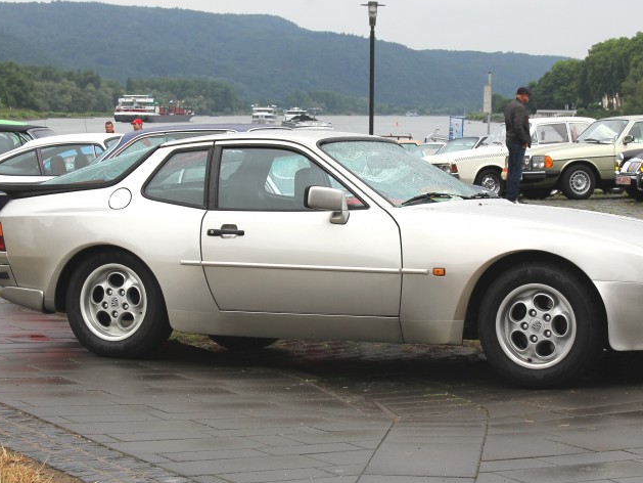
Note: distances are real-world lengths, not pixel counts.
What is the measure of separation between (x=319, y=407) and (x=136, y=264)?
1.94 meters

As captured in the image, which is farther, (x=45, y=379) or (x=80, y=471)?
(x=45, y=379)

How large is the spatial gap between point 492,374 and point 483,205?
40.6 inches

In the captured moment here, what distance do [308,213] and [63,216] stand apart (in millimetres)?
1783

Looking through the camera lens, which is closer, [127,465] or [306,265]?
[127,465]

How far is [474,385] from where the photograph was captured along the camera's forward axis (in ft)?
23.5

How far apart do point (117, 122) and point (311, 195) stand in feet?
220

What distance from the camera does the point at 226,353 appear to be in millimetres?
8526

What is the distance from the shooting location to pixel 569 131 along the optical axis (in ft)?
87.3

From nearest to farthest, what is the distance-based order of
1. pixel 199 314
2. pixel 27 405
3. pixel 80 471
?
1. pixel 80 471
2. pixel 27 405
3. pixel 199 314

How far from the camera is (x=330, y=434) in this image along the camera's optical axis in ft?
19.4

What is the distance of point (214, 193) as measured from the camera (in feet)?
25.6

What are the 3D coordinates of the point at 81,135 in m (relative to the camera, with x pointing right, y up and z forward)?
(-3.34, 1.47, 17.30)

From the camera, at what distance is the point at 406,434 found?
231 inches

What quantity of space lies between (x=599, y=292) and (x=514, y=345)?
569mm

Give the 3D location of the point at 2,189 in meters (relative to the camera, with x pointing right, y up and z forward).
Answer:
(-2.15, 0.35, 8.42)

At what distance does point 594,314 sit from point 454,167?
1814cm

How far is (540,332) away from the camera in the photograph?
6.78 m

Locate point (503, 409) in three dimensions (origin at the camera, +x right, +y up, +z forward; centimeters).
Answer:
(95, -88, 643)

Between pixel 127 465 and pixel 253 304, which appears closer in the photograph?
pixel 127 465

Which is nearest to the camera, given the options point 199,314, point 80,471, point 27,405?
point 80,471

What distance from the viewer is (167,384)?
7.25 meters

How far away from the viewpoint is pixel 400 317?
7092 millimetres
